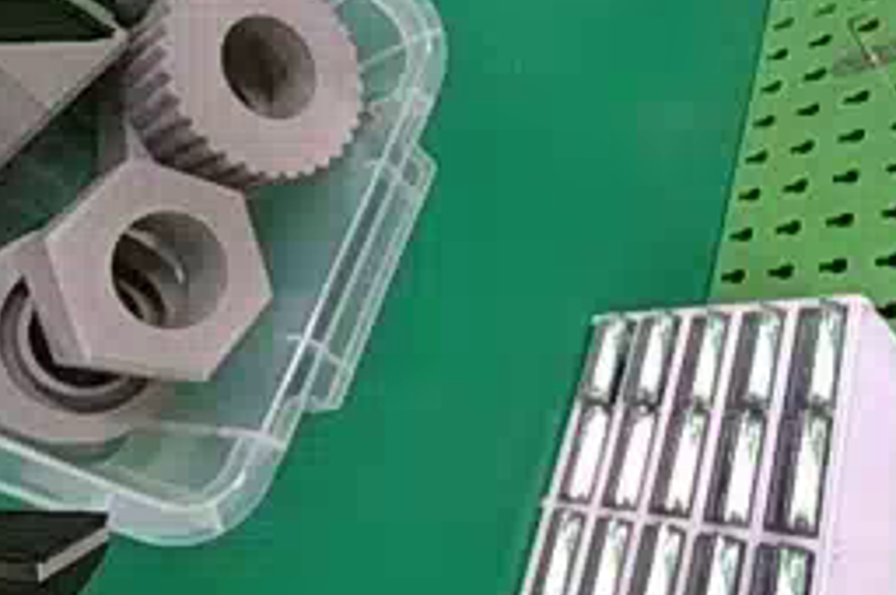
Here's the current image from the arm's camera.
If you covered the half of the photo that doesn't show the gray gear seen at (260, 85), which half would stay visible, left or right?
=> Left.
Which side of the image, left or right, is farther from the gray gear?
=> Right.
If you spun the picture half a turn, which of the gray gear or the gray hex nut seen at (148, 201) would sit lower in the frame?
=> The gray gear.
